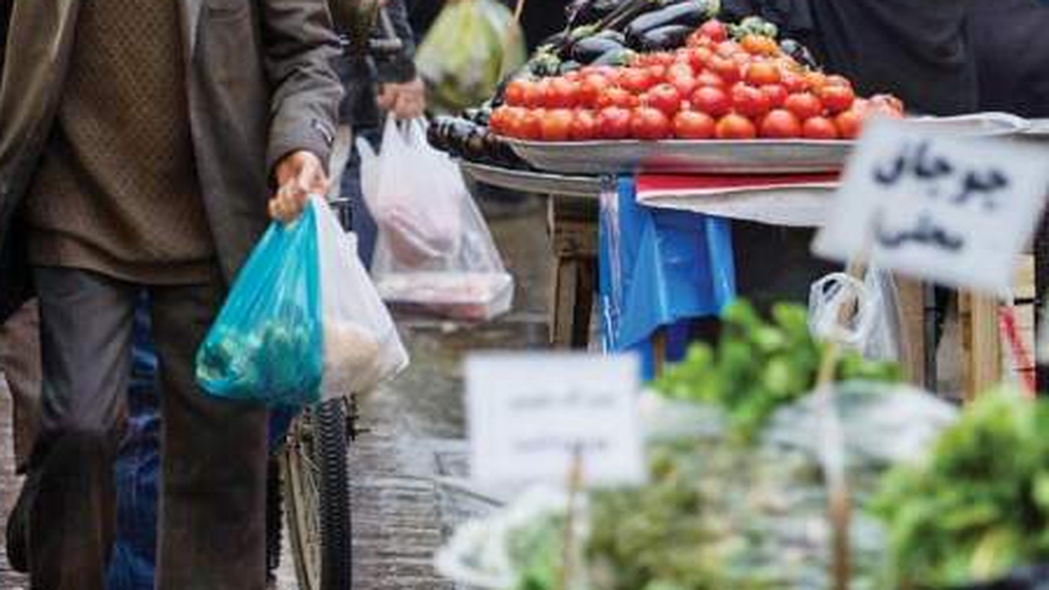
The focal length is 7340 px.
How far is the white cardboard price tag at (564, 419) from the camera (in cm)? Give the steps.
Opposite edges: (464, 419), (642, 419)
Real size ≈ 22.8 cm
Size in pixels = 642 - 464 = 178 px
Depth = focal length × real size / size in pixels = 7340 × 22.8 / 178 = 940.2 cm
